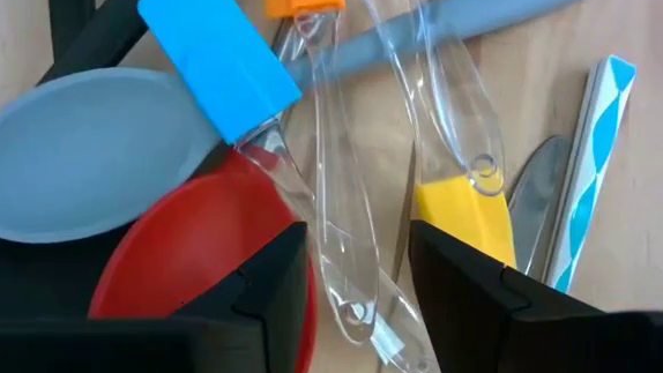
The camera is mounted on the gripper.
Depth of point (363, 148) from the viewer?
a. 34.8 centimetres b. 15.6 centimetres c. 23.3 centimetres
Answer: b. 15.6 centimetres
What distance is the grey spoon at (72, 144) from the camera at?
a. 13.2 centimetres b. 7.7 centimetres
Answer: a. 13.2 centimetres
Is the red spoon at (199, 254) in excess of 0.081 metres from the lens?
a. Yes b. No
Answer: a. Yes
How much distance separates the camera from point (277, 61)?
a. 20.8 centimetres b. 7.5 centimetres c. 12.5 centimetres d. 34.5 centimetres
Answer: c. 12.5 centimetres
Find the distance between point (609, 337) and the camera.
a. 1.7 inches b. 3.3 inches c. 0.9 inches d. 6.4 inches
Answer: a. 1.7 inches
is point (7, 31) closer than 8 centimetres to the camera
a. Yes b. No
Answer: b. No
